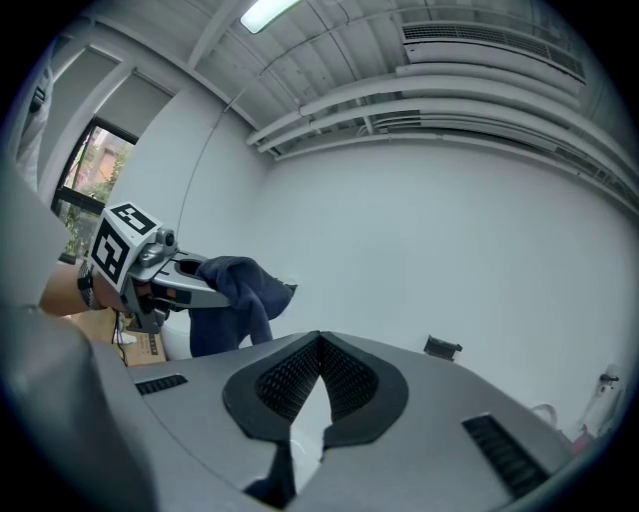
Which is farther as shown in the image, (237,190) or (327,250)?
(237,190)

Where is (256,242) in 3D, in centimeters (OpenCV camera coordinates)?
(-70.3, -17.2, 155.5)

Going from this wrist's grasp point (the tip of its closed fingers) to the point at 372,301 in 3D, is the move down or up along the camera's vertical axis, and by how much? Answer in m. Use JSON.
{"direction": "down", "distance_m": 0.202}

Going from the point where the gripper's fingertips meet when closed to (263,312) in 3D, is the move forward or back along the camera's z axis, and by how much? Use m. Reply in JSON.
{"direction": "forward", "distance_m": 0.073}

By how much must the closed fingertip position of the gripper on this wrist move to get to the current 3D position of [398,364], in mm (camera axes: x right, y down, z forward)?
(46, 1, -45)

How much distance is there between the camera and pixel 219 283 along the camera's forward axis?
15.1cm

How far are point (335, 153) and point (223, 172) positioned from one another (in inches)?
49.78

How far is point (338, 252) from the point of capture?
104.1 cm

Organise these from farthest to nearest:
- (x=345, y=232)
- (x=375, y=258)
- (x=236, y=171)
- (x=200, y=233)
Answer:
1. (x=236, y=171)
2. (x=200, y=233)
3. (x=345, y=232)
4. (x=375, y=258)

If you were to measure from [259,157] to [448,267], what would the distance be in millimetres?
2288

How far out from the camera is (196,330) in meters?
0.164

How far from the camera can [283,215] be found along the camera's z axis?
1.449 m

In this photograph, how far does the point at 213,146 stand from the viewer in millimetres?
1210

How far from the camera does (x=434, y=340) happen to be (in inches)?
22.61

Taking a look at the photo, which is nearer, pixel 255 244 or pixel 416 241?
pixel 416 241

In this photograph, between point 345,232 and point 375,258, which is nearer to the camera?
point 375,258

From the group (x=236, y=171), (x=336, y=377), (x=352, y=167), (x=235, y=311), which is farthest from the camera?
(x=236, y=171)

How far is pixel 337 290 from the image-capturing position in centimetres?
97.1

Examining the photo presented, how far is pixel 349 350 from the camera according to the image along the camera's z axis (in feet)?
0.261

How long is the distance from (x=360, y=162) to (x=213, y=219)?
1.626 metres

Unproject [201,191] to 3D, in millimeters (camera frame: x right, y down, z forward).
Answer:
(-1261, -704, 1265)

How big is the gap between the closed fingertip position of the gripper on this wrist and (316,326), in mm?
964

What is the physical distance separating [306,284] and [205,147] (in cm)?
177.3

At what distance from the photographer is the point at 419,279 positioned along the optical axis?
74.8cm

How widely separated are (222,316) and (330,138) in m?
1.944

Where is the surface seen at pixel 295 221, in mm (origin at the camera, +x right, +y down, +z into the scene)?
(-235, -335, 1338)

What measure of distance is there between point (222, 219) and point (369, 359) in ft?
6.366
